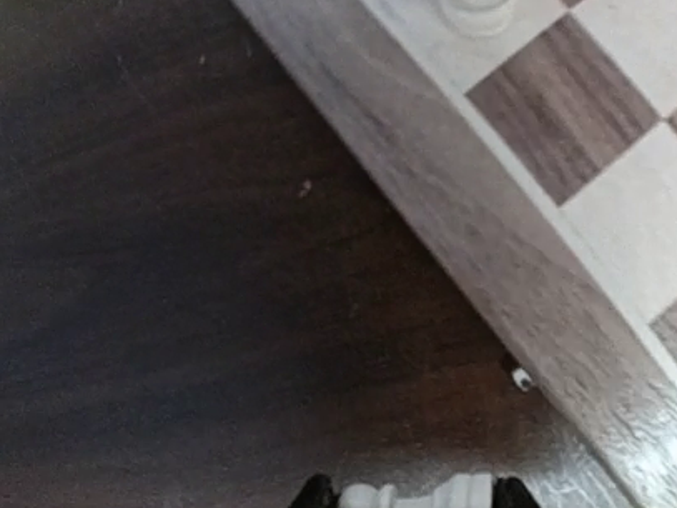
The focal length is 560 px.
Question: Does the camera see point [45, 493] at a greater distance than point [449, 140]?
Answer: Yes

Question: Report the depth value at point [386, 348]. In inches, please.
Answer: 5.6

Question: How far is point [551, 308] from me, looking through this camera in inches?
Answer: 4.2

